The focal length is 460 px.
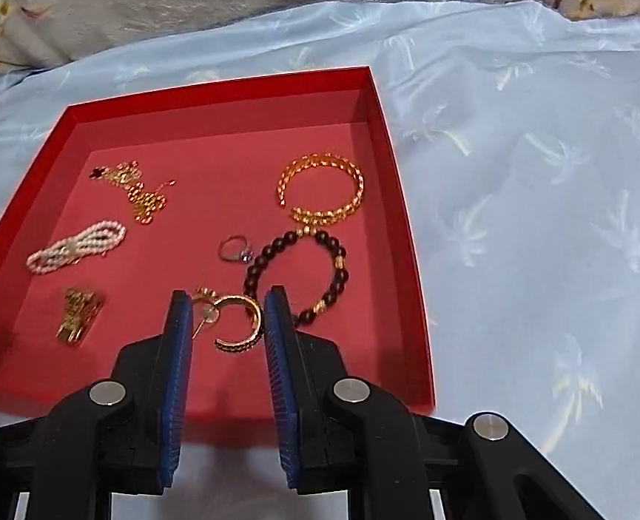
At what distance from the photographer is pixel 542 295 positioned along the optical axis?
234 millimetres

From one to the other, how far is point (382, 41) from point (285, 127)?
0.110 m

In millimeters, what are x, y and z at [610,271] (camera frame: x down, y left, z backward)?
(13, -173, -232)

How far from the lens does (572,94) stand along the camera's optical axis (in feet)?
1.018

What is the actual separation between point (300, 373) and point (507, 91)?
30.8 cm

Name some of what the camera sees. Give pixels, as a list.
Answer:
- gold hoop [235, 322]

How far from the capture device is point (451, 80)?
0.326 meters

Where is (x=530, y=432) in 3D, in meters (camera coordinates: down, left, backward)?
(0.085, -0.104, -0.194)

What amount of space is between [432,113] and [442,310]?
155 mm

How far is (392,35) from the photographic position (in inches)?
13.66

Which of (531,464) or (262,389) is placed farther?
(262,389)

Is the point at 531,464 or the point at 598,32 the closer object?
the point at 531,464

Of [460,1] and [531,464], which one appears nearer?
[531,464]

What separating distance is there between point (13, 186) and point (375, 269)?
312 millimetres

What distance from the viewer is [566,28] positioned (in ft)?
1.212

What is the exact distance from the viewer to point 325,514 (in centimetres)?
18.2

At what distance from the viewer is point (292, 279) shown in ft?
0.851

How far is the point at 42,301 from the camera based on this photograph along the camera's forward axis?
255 millimetres
